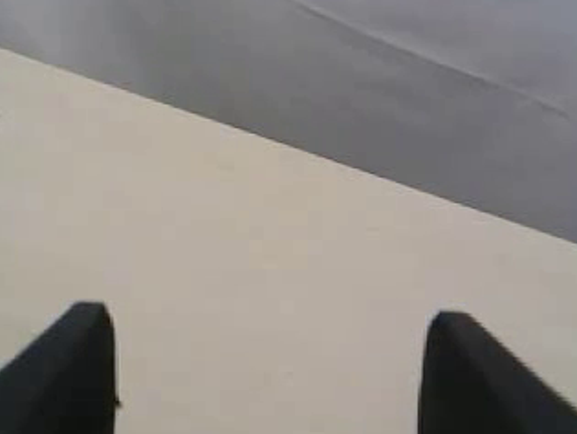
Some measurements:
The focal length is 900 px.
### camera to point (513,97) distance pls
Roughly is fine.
Depth: 84 cm.

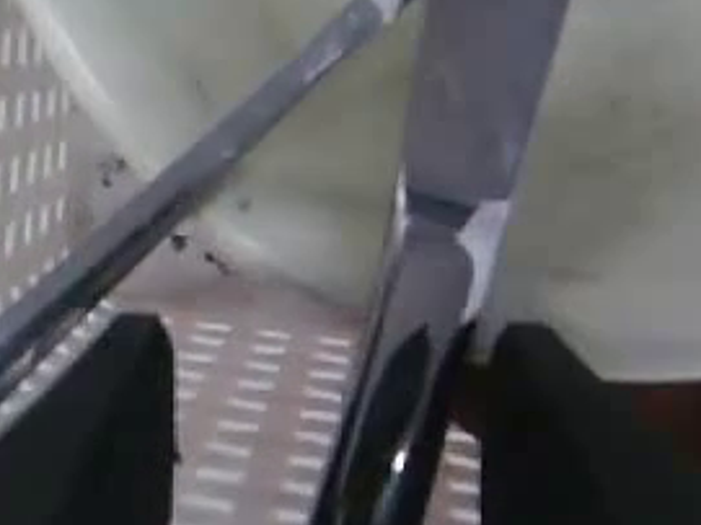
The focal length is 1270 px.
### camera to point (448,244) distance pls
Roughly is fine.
Depth: 10 cm.

